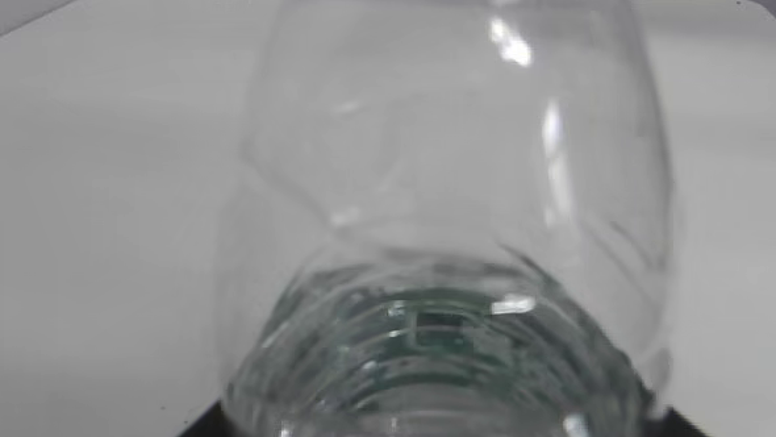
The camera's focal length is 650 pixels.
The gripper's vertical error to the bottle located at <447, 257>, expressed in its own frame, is 3.9 cm down.
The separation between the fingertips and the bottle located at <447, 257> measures 16.1 cm.
